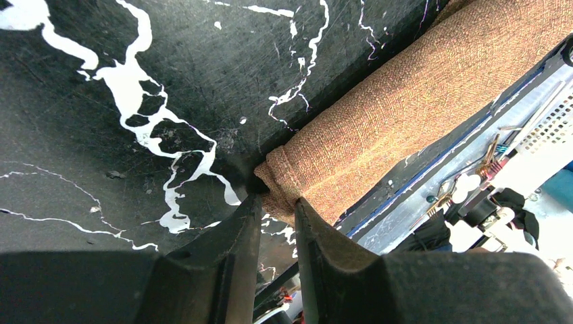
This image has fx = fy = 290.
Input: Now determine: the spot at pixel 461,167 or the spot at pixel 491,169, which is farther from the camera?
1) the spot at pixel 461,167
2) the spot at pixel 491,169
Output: 2)
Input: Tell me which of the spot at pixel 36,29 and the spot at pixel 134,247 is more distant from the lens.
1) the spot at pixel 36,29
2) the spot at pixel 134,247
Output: 2)
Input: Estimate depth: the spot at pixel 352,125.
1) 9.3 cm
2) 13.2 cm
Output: 2)
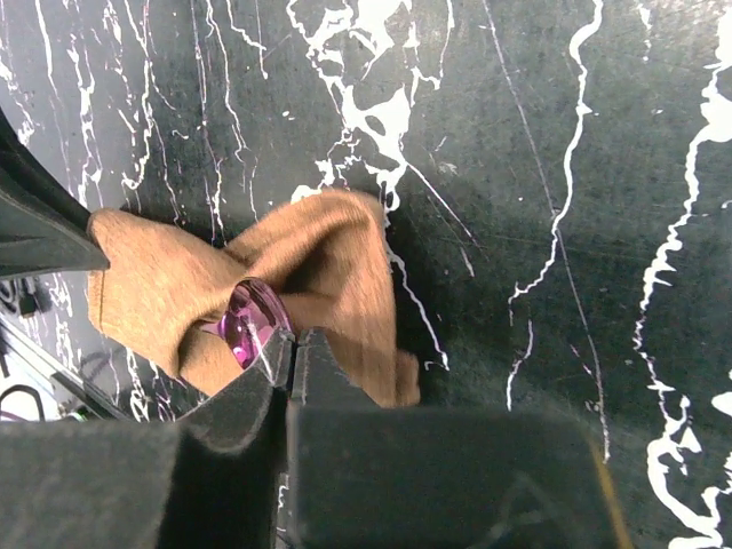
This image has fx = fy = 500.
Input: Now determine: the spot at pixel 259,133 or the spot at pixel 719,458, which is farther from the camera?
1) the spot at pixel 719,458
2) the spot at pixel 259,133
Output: 2)
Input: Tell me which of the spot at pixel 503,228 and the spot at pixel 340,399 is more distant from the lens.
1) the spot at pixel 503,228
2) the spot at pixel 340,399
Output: 1)
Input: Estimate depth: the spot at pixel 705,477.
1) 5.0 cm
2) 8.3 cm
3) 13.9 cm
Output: 3)
